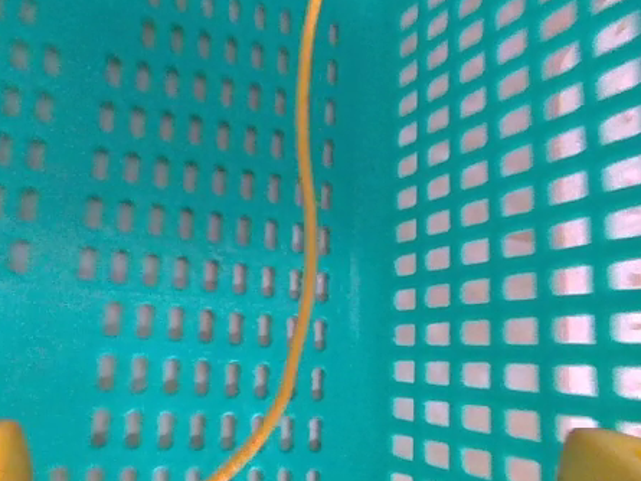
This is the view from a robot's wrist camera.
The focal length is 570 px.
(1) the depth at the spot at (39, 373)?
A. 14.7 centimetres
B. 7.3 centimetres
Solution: A
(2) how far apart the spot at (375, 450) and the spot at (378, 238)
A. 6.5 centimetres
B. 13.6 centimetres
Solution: A
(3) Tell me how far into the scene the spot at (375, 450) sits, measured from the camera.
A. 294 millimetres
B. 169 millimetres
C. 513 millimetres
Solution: B
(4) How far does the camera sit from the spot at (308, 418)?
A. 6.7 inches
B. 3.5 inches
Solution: A
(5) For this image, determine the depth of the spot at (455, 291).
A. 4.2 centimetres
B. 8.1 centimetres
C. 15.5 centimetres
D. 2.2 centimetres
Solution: C
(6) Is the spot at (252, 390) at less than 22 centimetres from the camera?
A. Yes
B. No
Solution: A
